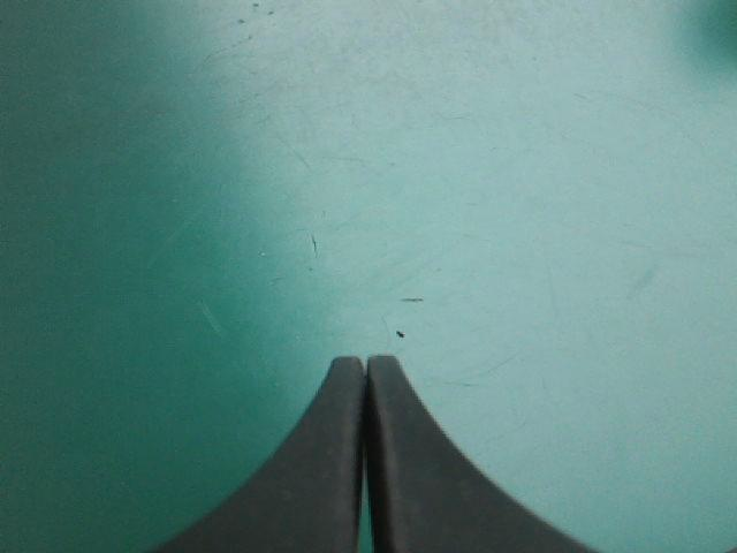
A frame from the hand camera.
> What distance is the point at (75, 255) from the camera at? Tell me briefly.
241mm or so.
> What distance is the point at (147, 166) from the camera at? Tell me briefly.
258mm or so.
> What distance is the point at (709, 169) from the camera at? Tell me briefly.
249mm or so.
> What distance is the point at (620, 256) from the camera at? Tell me briefly.
234mm or so.
> What distance is the point at (342, 335) from the camera at? Tell me briefly.
224mm or so.
